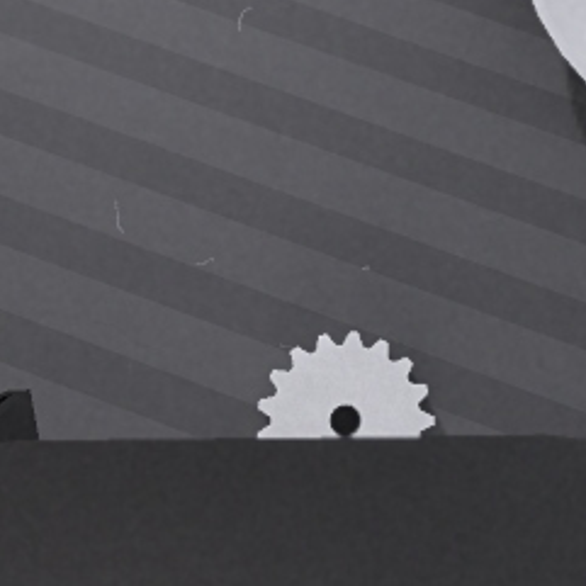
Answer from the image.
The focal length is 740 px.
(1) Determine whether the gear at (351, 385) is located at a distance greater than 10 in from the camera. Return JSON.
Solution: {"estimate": false}
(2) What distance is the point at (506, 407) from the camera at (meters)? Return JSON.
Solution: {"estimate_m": 0.211}
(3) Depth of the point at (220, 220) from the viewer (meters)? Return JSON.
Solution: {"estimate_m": 0.223}
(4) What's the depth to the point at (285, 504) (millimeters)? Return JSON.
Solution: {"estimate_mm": 69}
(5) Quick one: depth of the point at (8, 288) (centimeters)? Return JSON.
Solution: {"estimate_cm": 22.3}
